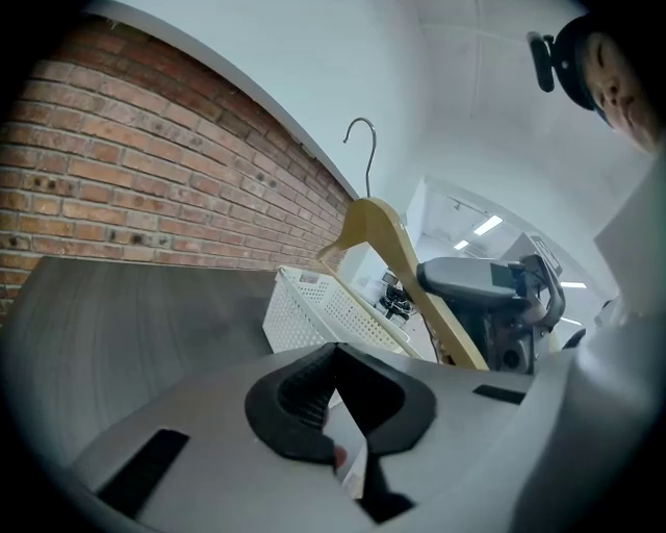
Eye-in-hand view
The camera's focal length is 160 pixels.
Is the container further back in the scene than pixel [432, 180]? (Y/N)
If it isn't there, say "can't see it".

N.

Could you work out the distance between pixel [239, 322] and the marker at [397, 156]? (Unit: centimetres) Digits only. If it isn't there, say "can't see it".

can't see it

